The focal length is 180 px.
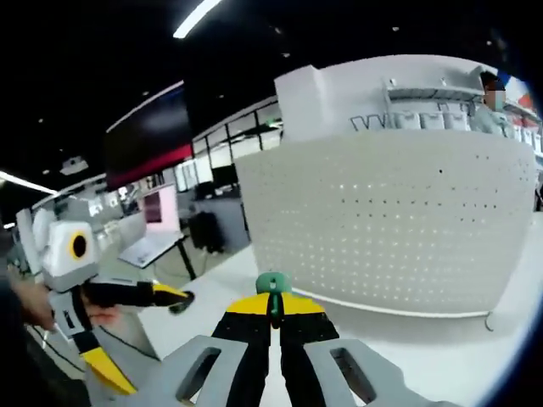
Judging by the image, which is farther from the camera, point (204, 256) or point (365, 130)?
point (204, 256)

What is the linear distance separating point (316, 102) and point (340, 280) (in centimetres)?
265.2

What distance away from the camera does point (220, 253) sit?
2590 millimetres

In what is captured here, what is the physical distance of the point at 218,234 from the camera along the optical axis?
2.748 meters

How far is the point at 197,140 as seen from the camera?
516.3 cm

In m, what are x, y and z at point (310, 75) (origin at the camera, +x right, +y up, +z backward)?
(0.556, 2.077, -2.153)

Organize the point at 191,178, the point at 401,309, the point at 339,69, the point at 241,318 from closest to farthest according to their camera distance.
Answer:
the point at 241,318 → the point at 401,309 → the point at 339,69 → the point at 191,178

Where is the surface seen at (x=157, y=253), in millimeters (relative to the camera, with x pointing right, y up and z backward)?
(-475, -175, -602)

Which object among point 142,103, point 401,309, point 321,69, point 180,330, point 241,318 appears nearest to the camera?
point 241,318

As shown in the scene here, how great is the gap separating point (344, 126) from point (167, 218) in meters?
2.625

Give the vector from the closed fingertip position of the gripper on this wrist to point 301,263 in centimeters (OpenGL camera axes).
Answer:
(5.3, -7.3, -29.0)

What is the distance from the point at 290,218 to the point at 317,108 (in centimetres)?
252.5

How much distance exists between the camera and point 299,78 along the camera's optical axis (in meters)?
2.270

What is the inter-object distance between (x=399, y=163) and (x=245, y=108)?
4324 millimetres

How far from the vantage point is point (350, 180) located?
0.288m

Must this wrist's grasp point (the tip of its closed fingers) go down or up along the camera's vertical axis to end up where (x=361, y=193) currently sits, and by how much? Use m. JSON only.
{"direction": "up", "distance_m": 0.083}

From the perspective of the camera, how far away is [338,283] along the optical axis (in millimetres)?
368

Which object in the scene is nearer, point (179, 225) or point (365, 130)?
point (179, 225)

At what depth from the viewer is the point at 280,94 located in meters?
2.541

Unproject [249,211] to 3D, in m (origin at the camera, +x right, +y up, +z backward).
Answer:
(-0.068, -0.004, -0.476)

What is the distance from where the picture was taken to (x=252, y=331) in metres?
0.064

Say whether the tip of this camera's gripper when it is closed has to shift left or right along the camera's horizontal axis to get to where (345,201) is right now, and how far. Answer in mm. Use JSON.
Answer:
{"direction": "right", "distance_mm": 116}

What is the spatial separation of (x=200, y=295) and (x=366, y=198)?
530mm

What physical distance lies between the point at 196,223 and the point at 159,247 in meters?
2.094

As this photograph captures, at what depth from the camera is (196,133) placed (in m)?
4.859

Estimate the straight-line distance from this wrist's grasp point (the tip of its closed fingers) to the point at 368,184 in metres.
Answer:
0.226

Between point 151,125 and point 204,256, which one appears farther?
point 204,256
